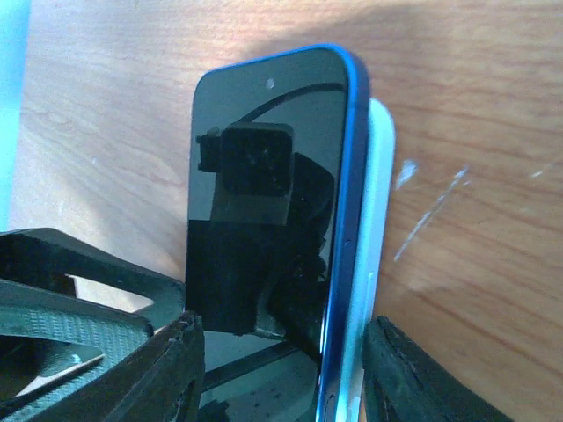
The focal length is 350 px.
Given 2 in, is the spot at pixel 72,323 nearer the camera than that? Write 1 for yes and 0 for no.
0
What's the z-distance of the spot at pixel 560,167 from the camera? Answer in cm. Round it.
approximately 7 cm
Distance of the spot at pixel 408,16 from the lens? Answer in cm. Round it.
approximately 9 cm
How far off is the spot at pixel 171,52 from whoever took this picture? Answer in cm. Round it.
approximately 17 cm
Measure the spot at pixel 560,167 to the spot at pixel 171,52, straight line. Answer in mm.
approximately 165 mm
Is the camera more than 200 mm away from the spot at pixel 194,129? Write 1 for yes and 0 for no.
0
